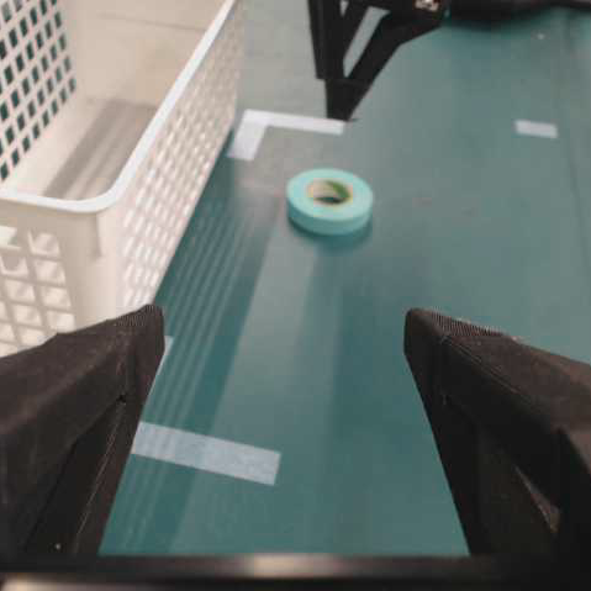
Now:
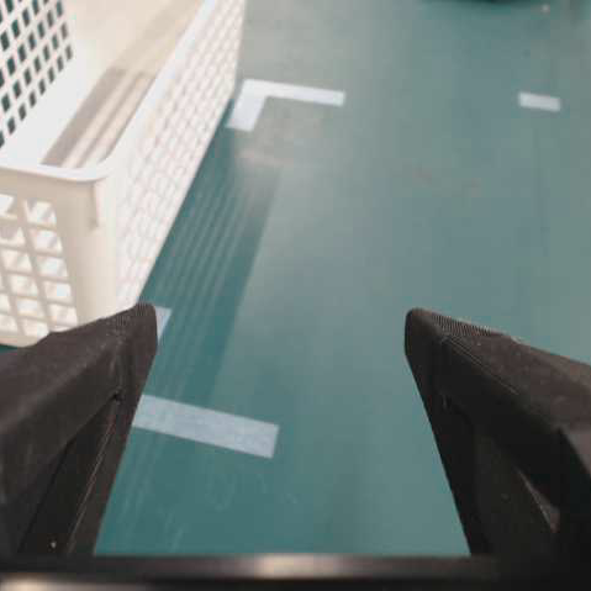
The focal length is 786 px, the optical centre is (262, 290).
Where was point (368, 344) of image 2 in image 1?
[369, 371]
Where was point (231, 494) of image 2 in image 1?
[233, 522]
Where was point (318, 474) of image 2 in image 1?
[321, 502]
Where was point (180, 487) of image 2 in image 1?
[183, 516]
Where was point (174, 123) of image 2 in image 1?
[175, 154]
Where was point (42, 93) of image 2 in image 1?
[46, 124]
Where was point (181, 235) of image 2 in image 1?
[183, 263]
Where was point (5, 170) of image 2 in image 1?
[9, 202]
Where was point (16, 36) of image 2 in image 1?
[20, 69]
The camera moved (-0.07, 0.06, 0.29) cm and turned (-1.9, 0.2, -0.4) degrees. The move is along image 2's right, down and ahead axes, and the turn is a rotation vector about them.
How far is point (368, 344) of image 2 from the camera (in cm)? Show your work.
Same point in image 1: (369, 371)
Lens distortion: small
Corrected for the turn = (369, 371) rotated by (1.9, -0.2, 0.4) degrees = (365, 345)
Parallax in x = 365 - 368 = -3 px, too small to triangulate
Depth by eye ≈ 39.3 cm
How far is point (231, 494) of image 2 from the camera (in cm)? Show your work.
Same point in image 1: (233, 522)
Lens distortion: small
Corrected for the turn = (233, 522) rotated by (1.9, -0.2, 0.4) degrees = (229, 494)
Parallax in x = 229 - 231 = -2 px, too small to triangulate
Depth by eye ≈ 32.9 cm
